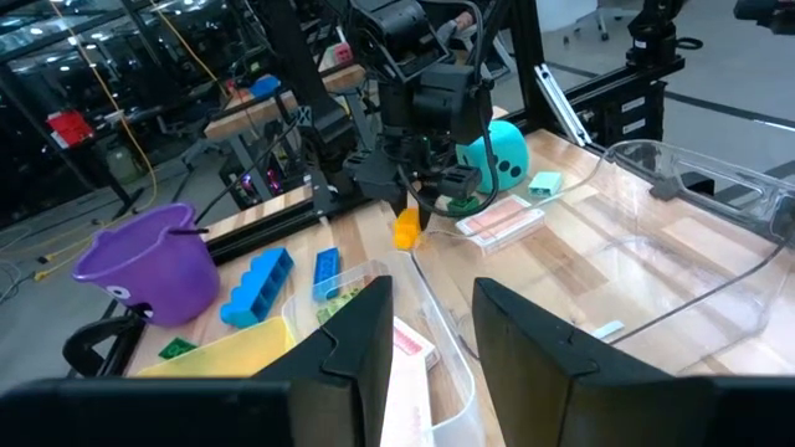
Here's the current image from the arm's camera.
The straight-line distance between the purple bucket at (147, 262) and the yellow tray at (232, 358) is 0.19 metres.
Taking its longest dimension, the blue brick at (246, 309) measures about 0.13 metres.
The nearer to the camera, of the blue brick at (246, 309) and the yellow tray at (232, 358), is the yellow tray.
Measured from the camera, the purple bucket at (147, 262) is 0.50 metres away.
